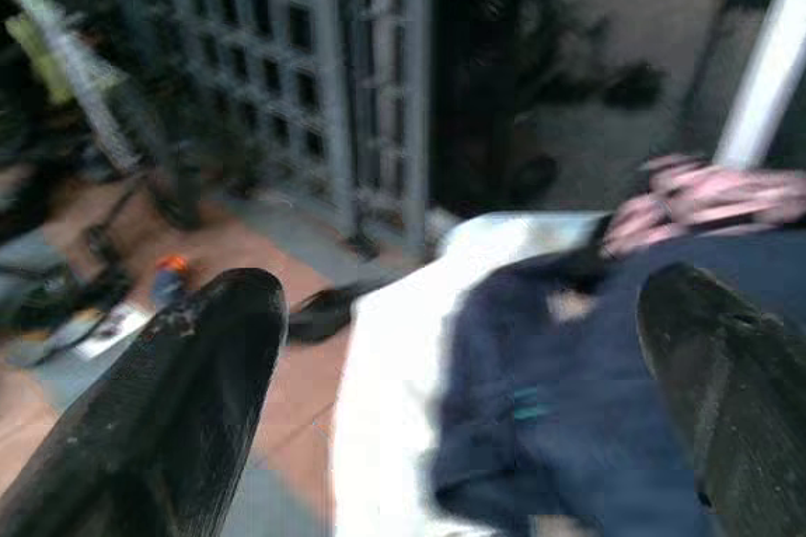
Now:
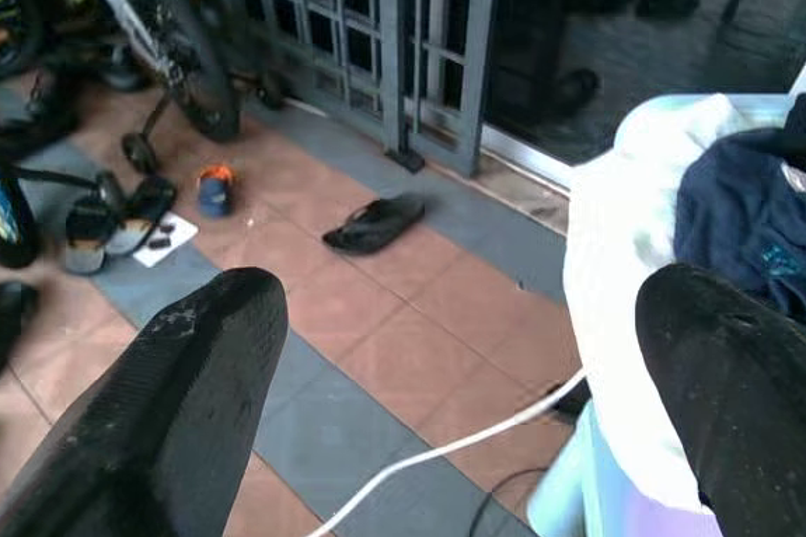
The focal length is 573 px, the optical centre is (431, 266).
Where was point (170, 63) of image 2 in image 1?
[133, 159]
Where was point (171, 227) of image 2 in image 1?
[121, 317]
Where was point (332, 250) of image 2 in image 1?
hidden
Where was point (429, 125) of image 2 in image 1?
[384, 214]
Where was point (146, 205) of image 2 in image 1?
[99, 295]
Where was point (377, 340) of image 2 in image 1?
[310, 434]
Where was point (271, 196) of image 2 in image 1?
hidden
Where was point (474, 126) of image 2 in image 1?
[420, 216]
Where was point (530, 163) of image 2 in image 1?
hidden
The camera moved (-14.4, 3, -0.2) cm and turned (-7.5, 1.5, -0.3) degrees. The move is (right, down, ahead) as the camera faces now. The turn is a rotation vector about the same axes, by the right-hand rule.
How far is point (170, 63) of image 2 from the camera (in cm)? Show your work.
Match in image 1: (133, 159)
Lens distortion: small
Without the rotation = (133, 159) rotated by (7.5, -1.5, 0.3) degrees = (104, 75)
Parallax in x = 104 - 170 = -66 px
Pixels from centre = 104 - 431 = -327 px
Depth = (focal length · move right - pixels from centre · move ahead) / parallax = (573 · (-14.4) - (-327) · (-0.2)) / (-66) = (-8251.2 - 65.4) / (-66) = -8316.6 / (-66) = 126.0 cm
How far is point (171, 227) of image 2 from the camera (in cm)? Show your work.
Match in image 1: (121, 317)
Lens distortion: small
Without the rotation = (121, 317) rotated by (7.5, -1.5, 0.3) degrees = (102, 240)
Parallax in x = 102 - 171 = -69 px
Pixels from centre = 102 - 431 = -329 px
Depth = (focal length · move right - pixels from centre · move ahead) / parallax = (573 · (-14.4) - (-329) · (-0.2)) / (-69) = (-8251.2 - 65.8) / (-69) = -8317 / (-69) = 120.5 cm
